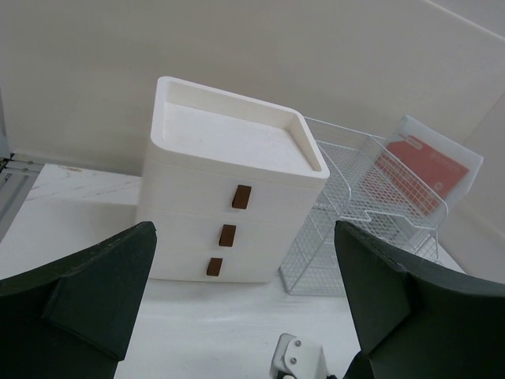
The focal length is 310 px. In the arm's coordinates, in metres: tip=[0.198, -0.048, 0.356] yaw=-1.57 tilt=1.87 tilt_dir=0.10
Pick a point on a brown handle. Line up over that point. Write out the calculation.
Brown handle: at (242, 193)
Where the gripper would land: below the picture
Error right in the picture ≈ 0.035 m
Error up in the picture ≈ 0.248 m
Picture right, in the arm's axes = (cos(yaw), sin(yaw)) = (cos(-1.57), sin(-1.57)) = (0.001, -1.000)
Picture up, in the arm's axes = (-sin(yaw), cos(yaw)) = (1.000, 0.001)
Move = error right * picture right + error up * picture up = 0.035 * (0.001, -1.000) + 0.248 * (1.000, 0.001) = (0.248, -0.035) m
Target = tip + move = (0.198, -0.048) + (0.248, -0.035) = (0.446, -0.083) m
Length of the move = sqrt(0.248^2 + (-0.035)^2) = 0.250 m
Lined up already (within 0.02 m)? 0.250 >= 0.02, so no
